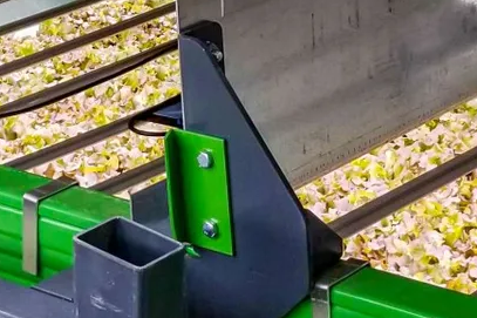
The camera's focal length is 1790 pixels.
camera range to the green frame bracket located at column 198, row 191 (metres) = 1.18
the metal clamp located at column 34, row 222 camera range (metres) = 1.25
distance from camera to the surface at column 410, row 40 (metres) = 1.32
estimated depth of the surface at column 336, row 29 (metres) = 1.24
